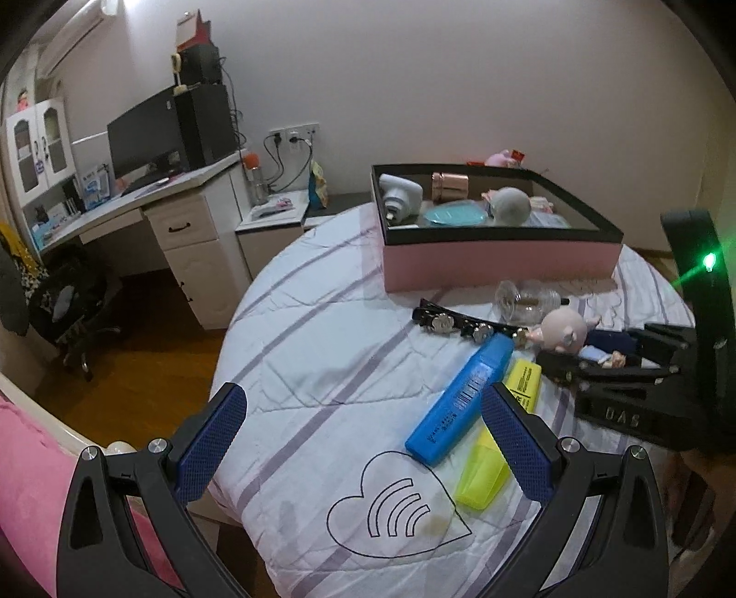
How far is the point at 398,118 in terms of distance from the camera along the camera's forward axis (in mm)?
1122

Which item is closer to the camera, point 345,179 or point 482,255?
point 482,255

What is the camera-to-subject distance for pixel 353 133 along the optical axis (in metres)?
1.173

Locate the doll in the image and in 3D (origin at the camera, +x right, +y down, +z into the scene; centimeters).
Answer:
[563, 329], at (13.8, 1.8, 15.7)

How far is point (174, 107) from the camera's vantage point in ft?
2.434

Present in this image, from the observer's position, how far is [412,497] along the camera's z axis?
4.55 inches

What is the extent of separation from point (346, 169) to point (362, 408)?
52.84 inches

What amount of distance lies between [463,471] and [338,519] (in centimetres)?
6.7

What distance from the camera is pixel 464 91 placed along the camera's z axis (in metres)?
1.008

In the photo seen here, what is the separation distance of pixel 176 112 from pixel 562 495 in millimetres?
1329

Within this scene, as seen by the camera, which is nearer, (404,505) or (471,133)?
(404,505)

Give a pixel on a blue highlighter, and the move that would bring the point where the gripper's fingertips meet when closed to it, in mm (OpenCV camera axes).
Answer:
(460, 400), offset (56, 20, 16)

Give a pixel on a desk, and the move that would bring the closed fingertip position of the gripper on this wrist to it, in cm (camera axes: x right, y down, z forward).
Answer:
[152, 202], offset (-79.3, -41.7, 68.5)

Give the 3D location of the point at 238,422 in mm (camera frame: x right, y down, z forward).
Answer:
(-48, 47, 96)

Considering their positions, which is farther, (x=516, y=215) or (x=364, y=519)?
(x=516, y=215)

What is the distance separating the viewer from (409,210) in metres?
0.333

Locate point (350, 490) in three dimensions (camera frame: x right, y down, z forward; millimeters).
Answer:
(-5, 95, 121)

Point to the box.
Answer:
(497,267)

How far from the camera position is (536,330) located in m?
0.181

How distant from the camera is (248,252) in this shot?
1151mm

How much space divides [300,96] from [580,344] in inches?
54.97

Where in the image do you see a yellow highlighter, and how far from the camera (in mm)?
[483, 474], 110 mm
